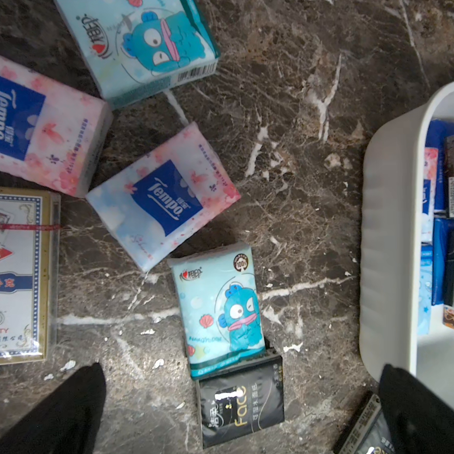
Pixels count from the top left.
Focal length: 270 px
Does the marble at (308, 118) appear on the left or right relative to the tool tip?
Right
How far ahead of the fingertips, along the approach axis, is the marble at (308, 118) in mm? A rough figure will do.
172 millimetres
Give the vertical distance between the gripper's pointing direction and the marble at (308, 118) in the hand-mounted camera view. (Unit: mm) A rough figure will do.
62 millimetres up
